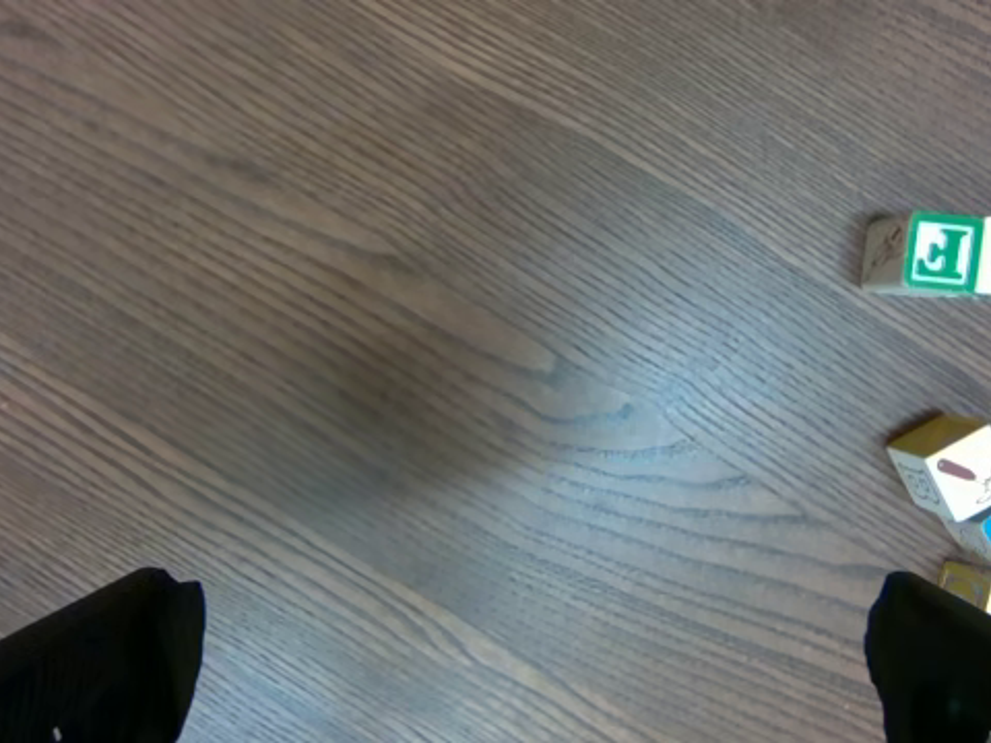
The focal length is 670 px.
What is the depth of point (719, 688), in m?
0.31
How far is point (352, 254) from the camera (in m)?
0.29
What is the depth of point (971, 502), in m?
0.27
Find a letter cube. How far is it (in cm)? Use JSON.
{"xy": [950, 457], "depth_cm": 27.0}
